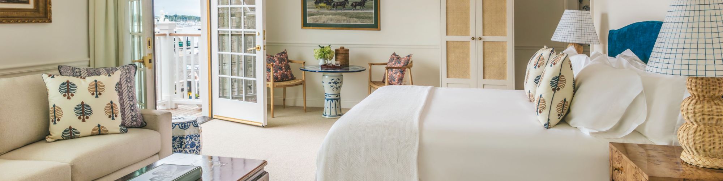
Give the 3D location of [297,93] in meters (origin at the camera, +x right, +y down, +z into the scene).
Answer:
(-0.80, 0.04, 6.46)

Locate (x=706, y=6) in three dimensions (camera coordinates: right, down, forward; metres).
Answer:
(1.10, -0.27, 1.65)

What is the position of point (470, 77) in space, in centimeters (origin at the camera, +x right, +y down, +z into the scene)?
(113, -14, 535)

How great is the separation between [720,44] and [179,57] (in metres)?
5.63

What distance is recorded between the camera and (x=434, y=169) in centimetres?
233

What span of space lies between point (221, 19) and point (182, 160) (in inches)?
128

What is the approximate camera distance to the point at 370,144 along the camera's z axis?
2.42 metres

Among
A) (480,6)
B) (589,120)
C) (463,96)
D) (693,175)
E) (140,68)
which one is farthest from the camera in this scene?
(480,6)

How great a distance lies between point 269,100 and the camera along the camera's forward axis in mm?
6559

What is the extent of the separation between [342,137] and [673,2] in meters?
1.45

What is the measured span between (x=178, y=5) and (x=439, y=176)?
6.30 metres

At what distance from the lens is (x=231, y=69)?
5.43 meters

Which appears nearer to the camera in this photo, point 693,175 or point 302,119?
point 693,175

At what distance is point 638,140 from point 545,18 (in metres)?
3.84

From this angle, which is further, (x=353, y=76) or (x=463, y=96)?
(x=353, y=76)

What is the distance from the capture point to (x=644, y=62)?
9.67 feet

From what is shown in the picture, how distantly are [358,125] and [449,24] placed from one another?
306cm

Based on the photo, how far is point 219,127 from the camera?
5.15 m

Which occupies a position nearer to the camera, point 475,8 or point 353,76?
point 475,8

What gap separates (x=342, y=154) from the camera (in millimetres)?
2451

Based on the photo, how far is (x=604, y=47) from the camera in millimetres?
4055

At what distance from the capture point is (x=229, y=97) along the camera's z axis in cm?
546

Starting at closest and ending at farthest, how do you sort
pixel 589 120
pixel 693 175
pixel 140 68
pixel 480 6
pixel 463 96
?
pixel 693 175 → pixel 589 120 → pixel 463 96 → pixel 140 68 → pixel 480 6
